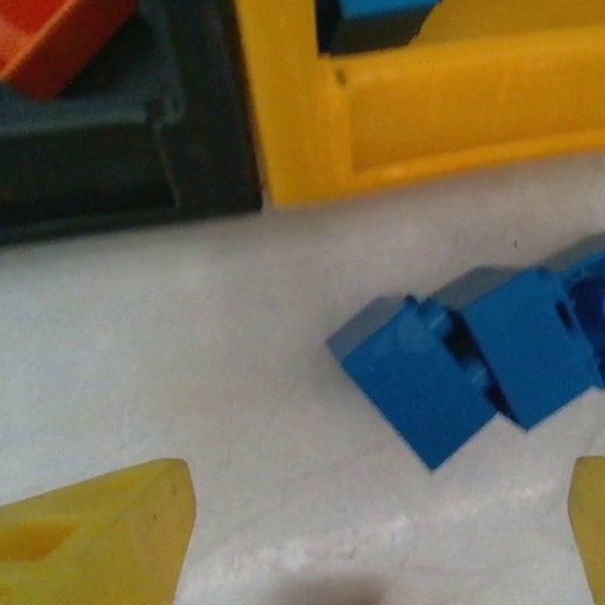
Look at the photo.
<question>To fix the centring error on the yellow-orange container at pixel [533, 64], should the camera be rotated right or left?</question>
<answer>Right.</answer>
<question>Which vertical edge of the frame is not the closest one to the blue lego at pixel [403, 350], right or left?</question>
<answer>Left.</answer>
